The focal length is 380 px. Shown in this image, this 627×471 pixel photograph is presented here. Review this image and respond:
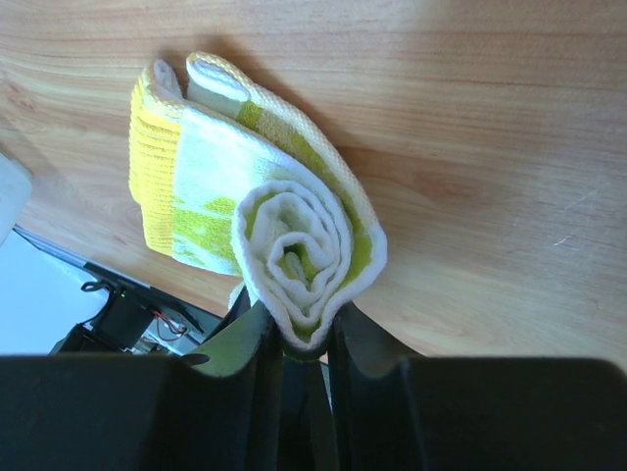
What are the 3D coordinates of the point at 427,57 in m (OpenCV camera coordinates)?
(0.027, -0.039, 0.084)

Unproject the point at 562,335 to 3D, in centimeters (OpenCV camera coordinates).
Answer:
(9.7, 3.9, 14.4)

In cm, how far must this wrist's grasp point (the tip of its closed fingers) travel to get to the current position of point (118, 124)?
11.7

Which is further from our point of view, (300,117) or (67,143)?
(67,143)

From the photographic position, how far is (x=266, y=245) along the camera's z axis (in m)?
0.12

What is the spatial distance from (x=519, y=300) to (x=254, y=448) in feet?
0.38

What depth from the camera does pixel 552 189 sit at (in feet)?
0.32

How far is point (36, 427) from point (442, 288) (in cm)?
15.0

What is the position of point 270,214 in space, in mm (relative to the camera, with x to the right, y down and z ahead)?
(-12, -6, 124)

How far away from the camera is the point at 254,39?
10.3cm

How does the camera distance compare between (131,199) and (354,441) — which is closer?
(354,441)

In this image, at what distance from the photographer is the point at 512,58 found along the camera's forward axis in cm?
7.6

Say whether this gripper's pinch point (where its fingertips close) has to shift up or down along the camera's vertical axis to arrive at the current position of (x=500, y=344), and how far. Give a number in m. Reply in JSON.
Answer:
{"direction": "down", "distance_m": 0.031}

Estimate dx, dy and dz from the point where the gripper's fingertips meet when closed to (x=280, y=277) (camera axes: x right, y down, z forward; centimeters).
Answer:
(-0.7, -0.7, -3.5)

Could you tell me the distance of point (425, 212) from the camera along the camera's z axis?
126 millimetres

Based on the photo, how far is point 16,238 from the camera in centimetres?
64.8

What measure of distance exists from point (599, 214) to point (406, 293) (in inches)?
3.63

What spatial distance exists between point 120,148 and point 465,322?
191 mm

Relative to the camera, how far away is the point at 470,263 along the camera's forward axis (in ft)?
0.44

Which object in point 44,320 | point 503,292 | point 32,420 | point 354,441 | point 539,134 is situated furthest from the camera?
point 44,320

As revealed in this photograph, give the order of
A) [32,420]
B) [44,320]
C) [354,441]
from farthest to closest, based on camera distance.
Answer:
[44,320] → [354,441] → [32,420]

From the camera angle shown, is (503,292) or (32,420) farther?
(503,292)

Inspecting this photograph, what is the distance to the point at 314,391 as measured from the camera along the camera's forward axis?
0.18 m

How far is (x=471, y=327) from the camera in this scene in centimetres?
17.2

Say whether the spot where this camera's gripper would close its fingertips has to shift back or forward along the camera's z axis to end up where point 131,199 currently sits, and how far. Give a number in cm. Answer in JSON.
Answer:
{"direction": "forward", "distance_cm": 10.3}

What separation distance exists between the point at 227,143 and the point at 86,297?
81.2 centimetres

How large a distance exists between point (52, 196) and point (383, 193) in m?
0.34
